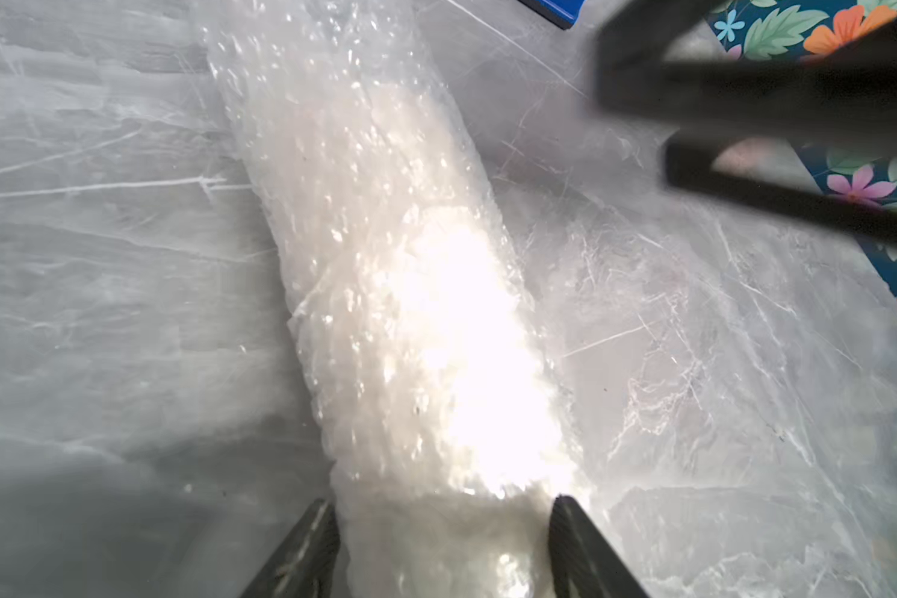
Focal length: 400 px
The bubble wrap at <441, 403> — depth?
a) 4 in
b) 2 in
a
Does the ray from the fingers go within 0.45 in of the bubble wrap at <441, 403>?
a) Yes
b) No
b
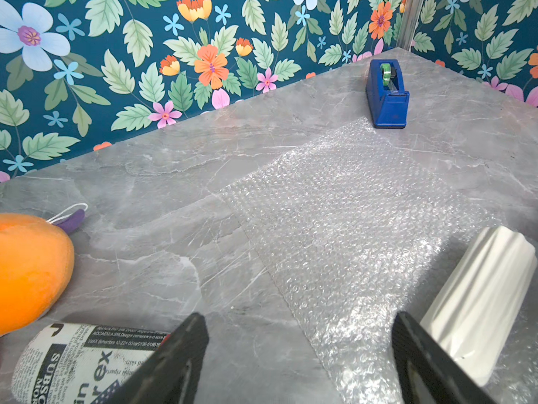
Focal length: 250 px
The orange plush toy at <16, 250> — depth?
a) 9 in
b) 17 in
a
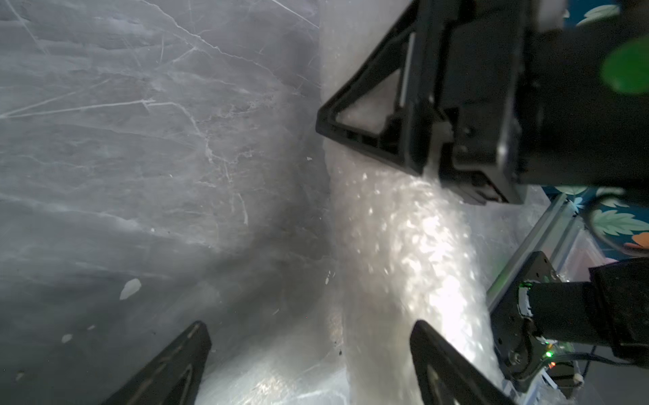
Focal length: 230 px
The bubble wrap at <424, 248> — depth?
a) 9 in
b) 13 in
c) 4 in
d) 6 in
c
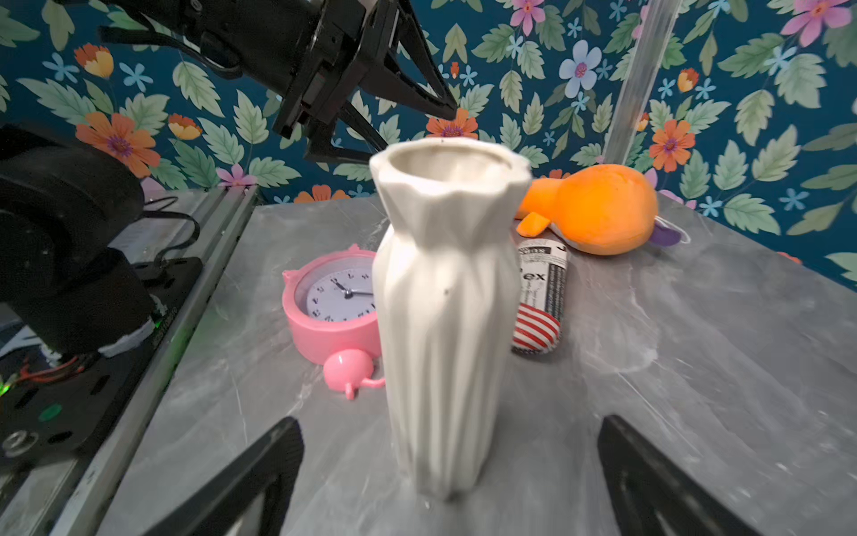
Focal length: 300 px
The vase at <435, 313> — depth?
a) 7 in
b) 4 in
c) 1 in
d) 2 in
b
